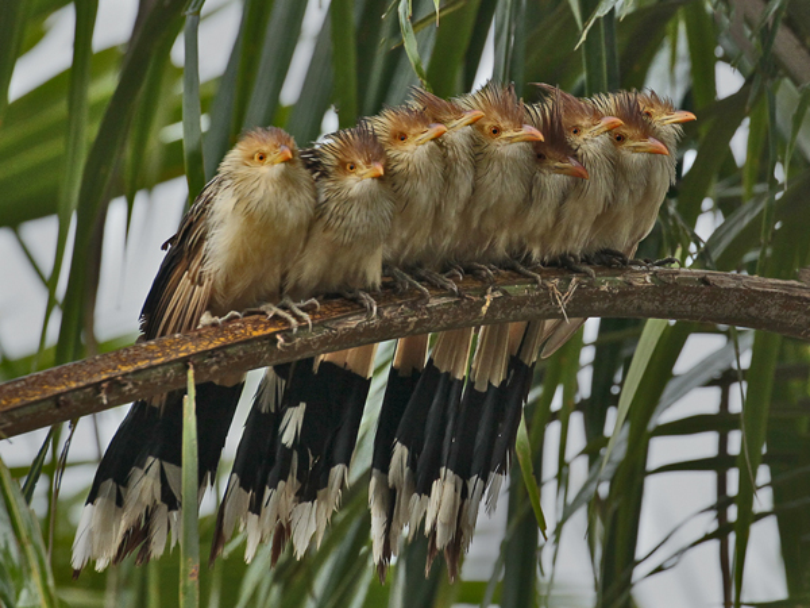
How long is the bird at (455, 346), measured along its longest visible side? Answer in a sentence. At full length, the bird at (455, 346) measures close to 0.340 m.
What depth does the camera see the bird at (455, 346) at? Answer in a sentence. The bird at (455, 346) appears at a camera distance of 0.981 m.
